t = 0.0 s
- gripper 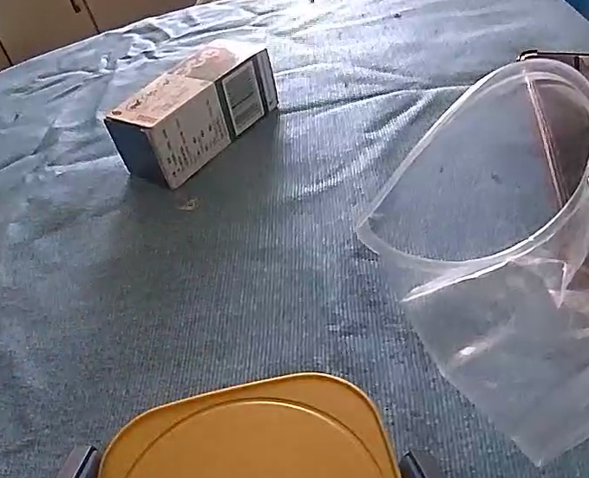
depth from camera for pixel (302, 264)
181mm
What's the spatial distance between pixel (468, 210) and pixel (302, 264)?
63mm
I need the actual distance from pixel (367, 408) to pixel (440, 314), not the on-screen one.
58mm
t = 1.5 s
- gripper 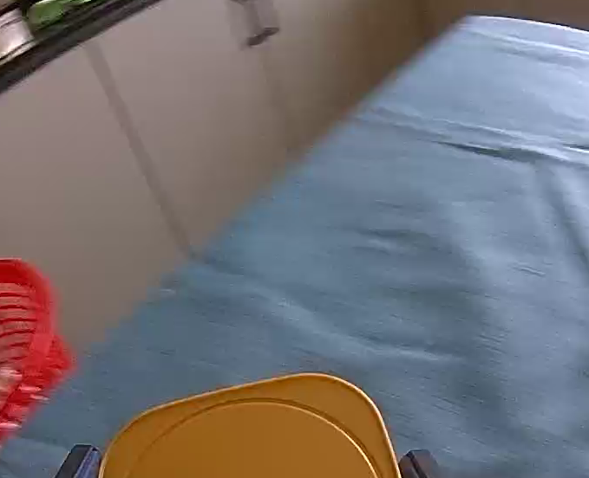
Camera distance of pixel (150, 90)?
943mm
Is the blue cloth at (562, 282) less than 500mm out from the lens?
yes
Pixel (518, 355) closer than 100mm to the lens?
no
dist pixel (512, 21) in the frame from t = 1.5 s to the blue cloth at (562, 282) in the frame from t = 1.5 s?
388mm
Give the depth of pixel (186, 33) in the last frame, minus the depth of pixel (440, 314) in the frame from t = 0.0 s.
818mm
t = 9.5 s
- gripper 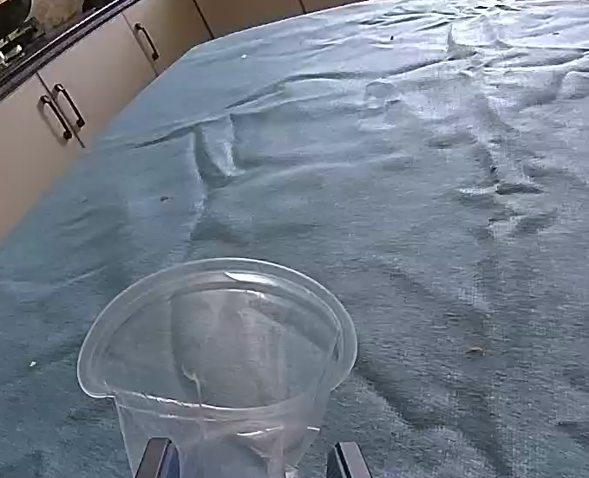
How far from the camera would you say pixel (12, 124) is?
1046mm
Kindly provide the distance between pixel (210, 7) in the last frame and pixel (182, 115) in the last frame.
1413mm
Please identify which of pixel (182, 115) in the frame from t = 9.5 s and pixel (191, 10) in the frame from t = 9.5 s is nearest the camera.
pixel (182, 115) in the frame from t = 9.5 s
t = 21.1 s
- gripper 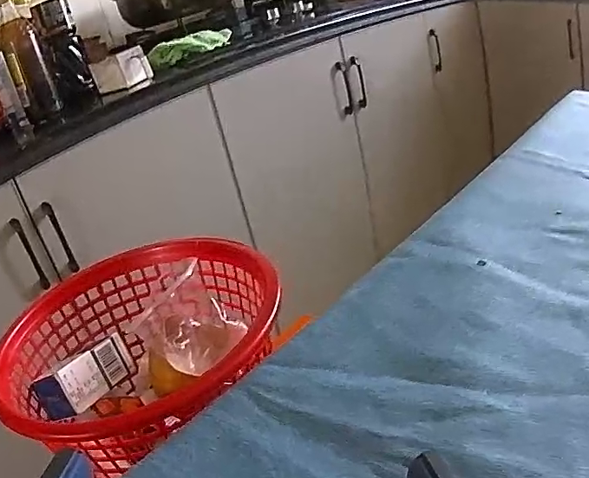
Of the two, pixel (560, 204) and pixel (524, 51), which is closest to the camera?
pixel (560, 204)
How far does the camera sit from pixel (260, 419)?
236mm
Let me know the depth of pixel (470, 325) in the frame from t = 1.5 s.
226mm
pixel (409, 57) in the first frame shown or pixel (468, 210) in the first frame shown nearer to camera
pixel (468, 210) in the first frame shown
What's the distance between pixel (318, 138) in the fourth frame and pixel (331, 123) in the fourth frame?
54mm
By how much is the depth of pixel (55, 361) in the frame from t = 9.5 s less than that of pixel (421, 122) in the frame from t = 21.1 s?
1220mm
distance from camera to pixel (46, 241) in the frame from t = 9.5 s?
356mm
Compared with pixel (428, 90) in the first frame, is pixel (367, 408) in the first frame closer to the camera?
yes
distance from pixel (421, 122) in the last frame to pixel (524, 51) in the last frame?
506mm
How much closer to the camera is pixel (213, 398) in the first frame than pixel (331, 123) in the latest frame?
1085mm
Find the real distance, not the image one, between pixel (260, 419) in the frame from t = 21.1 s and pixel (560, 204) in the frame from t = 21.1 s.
273mm
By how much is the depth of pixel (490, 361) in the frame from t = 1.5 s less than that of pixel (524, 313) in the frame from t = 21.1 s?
58mm
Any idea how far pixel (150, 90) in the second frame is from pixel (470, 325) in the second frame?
856mm
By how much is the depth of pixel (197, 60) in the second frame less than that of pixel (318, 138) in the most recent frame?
164mm
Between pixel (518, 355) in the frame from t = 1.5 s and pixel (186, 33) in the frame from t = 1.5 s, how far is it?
934mm
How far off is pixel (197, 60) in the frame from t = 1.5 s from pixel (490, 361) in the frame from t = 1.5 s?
938mm
